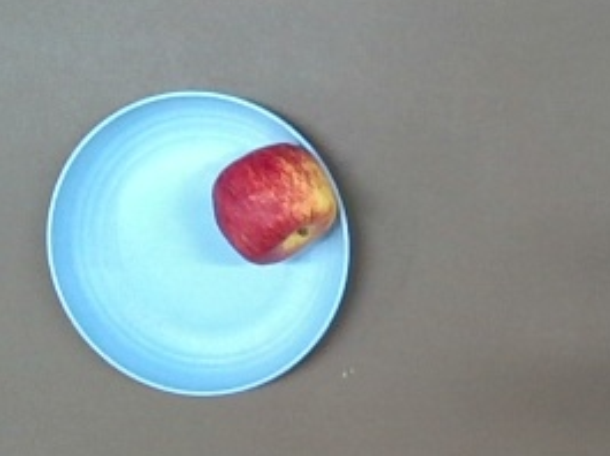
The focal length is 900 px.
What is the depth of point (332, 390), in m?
0.613
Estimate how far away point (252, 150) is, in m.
0.579
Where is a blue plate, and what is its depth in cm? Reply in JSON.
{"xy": [148, 293], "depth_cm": 60.0}
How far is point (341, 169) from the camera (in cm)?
58.8
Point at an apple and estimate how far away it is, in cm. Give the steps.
Pixel: (275, 206)
Endpoints: (224, 234), (323, 171)
Size in the image = sqrt((323 - 224)**2 + (234 - 171)**2) = 117 px
Real size ~ 7.0 cm
Distance from the camera = focal length * real size / size in the image = 900 * 7.0 / 117 = 53.8 cm
